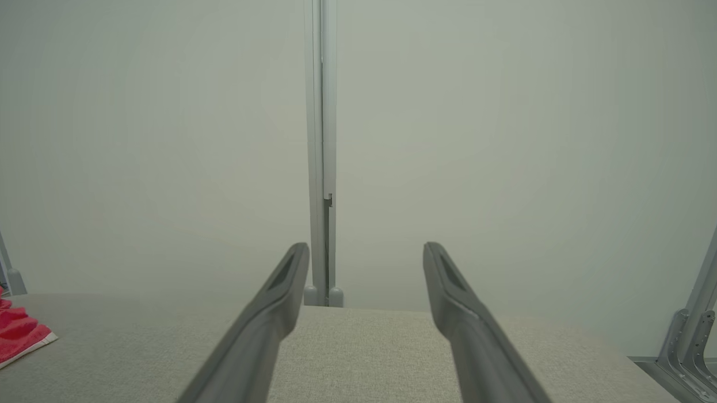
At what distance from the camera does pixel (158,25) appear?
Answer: 0.665 meters
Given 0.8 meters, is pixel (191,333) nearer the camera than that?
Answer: yes
